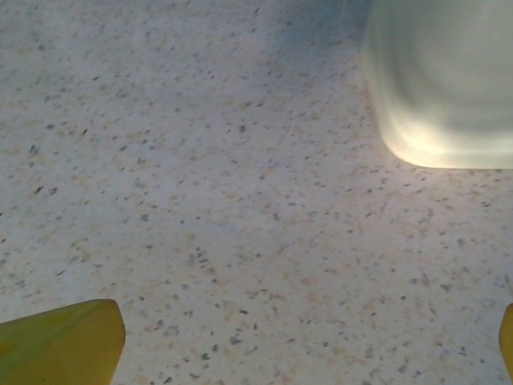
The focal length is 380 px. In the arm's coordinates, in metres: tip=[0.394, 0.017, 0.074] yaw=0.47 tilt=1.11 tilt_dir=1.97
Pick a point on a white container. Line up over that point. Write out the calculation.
White container: at (491, 45)
Spot straight below the gripper: (288, 371)
Gap right in the picture ≈ 0.067 m
Gap up in the picture ≈ 0.102 m
Picture right, in the arm's axes = (cos(yaw), sin(yaw)) = (cos(0.47), sin(0.47)) = (0.892, 0.453)
Picture up, in the arm's axes = (-sin(yaw), cos(yaw)) = (-0.453, 0.892)
Move = gap right * picture right + gap up * picture up = 0.067 * (0.892, 0.453) + 0.102 * (-0.453, 0.892) = (0.014, 0.121) m
Target = tip + move = (0.394, 0.017) + (0.014, 0.121) = (0.408, 0.138) m
Length of the move = sqrt(0.014^2 + 0.121^2) = 0.122 m
Lined up to begin with (within 0.02 m)? 0.122 >= 0.02, so no
